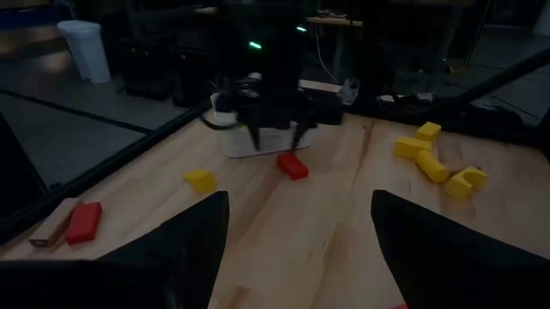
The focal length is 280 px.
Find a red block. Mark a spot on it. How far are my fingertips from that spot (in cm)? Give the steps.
Where the fingertips would meet: pixel (302, 205), depth ≈ 11.0 cm
Red block: pixel (79, 234), depth ≈ 35.5 cm
Forward = object depth − fingertip depth = 35.5 − 11.0 = 24.5 cm
Right of the fingertips ≈ -26.4 cm
Down from the fingertips ≈ 8.1 cm
Total distance = √(forward² + right² + down²) = √(24.5² + (-26.4)² + 8.1²) = 36.9 cm
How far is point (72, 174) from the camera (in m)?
1.863
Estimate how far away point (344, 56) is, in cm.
303.6
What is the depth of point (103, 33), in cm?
329.6
